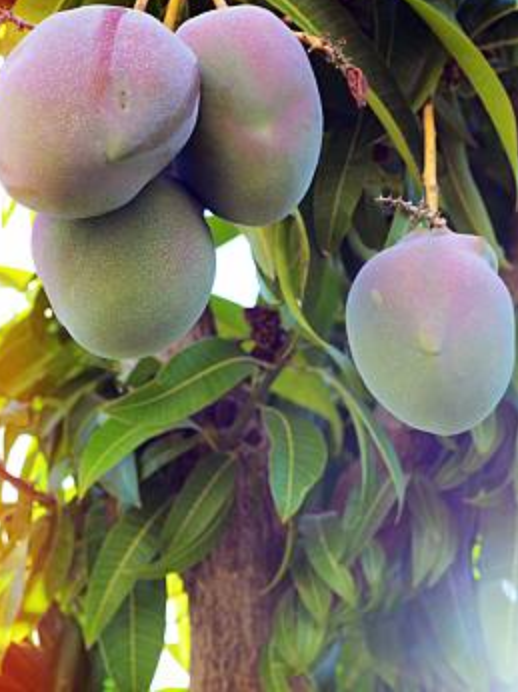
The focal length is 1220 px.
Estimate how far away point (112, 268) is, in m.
0.538
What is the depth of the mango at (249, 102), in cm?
54.0
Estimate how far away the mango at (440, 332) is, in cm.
58.8
